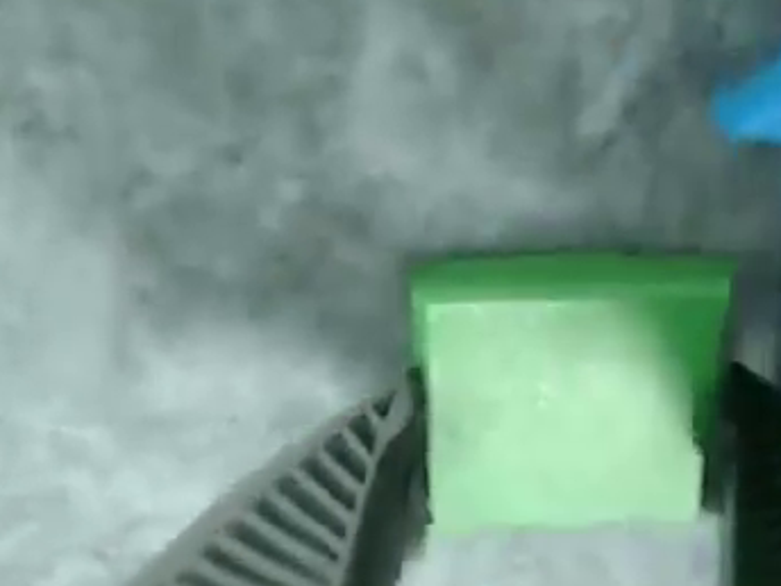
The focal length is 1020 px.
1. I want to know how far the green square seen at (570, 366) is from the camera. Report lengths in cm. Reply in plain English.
Estimated at 11.4 centimetres.
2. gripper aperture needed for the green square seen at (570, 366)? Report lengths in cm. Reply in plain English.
About 3.3 centimetres.
